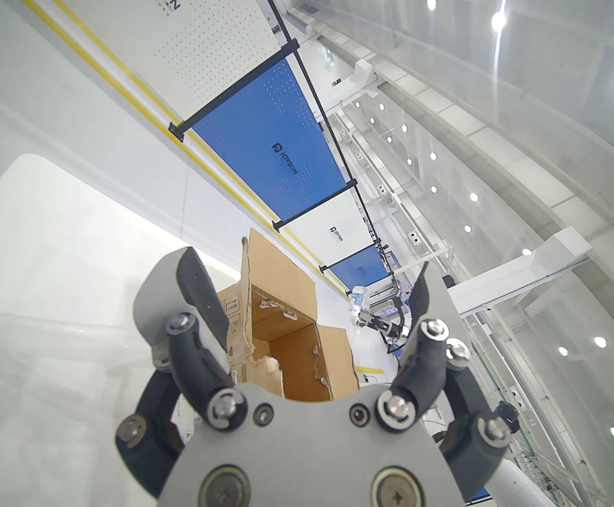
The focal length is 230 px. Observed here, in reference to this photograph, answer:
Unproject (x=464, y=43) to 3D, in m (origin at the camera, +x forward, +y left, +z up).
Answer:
(5.132, -3.734, 5.167)

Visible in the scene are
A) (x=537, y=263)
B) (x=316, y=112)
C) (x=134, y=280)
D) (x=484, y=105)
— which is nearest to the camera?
(x=134, y=280)

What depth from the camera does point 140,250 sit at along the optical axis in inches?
17.07

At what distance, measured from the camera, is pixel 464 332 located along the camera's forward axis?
8.1 centimetres

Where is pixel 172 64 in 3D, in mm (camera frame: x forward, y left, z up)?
(1583, 1029, 1392)

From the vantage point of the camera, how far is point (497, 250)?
612.6 centimetres

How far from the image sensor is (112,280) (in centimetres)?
36.1

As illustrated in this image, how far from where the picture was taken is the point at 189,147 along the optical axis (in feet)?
6.437

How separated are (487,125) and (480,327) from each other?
5782mm

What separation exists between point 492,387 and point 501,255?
3695 millimetres

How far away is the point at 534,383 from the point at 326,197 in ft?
26.328

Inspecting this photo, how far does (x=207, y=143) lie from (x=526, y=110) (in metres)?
7.162

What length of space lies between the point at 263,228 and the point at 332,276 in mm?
2152

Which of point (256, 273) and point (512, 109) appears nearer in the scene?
point (256, 273)

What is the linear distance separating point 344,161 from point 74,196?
243.3cm

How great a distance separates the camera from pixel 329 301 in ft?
12.184

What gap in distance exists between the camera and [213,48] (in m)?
1.545

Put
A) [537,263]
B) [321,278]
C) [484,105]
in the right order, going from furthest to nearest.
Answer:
[484,105]
[537,263]
[321,278]

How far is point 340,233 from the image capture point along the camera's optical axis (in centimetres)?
340.3

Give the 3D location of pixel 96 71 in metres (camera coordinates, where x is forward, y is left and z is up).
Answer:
(1.360, 1.428, 1.199)

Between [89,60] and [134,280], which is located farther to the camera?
[89,60]

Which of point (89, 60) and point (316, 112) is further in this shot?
point (316, 112)

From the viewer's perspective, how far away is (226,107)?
6.110ft
